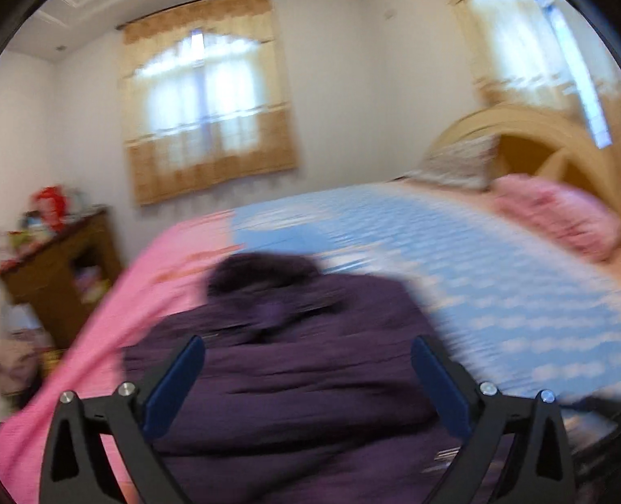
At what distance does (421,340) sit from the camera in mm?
100

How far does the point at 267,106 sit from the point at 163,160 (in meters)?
0.953

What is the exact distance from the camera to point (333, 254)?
711 millimetres

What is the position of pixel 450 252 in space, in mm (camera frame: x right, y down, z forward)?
(401, -3, 636)

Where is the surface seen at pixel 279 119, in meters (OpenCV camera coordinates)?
(-0.251, -1.110, 1.861)

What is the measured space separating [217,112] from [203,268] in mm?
1596

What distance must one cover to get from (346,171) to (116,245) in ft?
7.369

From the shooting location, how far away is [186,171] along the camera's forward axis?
69.58 inches

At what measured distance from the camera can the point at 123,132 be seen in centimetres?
147.5

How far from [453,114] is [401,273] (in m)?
1.549

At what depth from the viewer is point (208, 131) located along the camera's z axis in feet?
5.656

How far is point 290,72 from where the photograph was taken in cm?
177.3

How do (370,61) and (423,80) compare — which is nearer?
(423,80)

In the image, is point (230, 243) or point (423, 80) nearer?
point (230, 243)

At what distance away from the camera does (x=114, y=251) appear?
166.4 cm

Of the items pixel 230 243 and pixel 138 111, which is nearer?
pixel 230 243

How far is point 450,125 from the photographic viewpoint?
4.712 feet
